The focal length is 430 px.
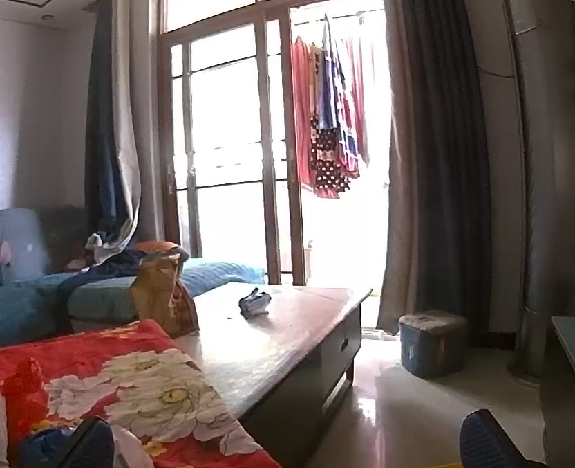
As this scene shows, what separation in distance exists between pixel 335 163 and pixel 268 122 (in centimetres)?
65.8

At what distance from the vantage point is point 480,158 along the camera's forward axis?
1.950 meters

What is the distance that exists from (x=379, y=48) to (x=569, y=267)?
1955 mm

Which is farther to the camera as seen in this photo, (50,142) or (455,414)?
(50,142)

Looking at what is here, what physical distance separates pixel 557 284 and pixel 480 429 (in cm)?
186.2

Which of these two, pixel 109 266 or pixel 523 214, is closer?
pixel 523 214

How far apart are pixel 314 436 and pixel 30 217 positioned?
8.978 ft

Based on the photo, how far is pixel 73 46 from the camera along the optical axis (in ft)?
10.842

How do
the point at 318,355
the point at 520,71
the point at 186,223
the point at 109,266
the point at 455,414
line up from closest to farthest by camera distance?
the point at 318,355 → the point at 455,414 → the point at 520,71 → the point at 109,266 → the point at 186,223

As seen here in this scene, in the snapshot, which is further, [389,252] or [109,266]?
[109,266]

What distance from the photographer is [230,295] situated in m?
1.797

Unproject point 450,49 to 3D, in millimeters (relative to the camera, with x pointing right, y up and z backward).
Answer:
(818, 971, -1934)

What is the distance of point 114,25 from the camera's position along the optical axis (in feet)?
9.398

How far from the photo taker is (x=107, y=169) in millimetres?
2803

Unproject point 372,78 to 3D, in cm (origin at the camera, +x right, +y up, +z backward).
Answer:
(60.3, 112.8, -288.7)

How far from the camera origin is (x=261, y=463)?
350mm

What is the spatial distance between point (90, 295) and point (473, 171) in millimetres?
2052

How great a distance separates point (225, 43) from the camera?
2.848 metres

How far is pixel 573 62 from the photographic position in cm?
149.7

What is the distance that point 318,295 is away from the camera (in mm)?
1745

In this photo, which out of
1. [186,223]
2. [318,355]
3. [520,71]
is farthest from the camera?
[186,223]

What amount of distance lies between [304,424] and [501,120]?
170.6 centimetres

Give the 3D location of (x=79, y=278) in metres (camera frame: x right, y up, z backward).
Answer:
(-1.227, -0.228, -2.306)
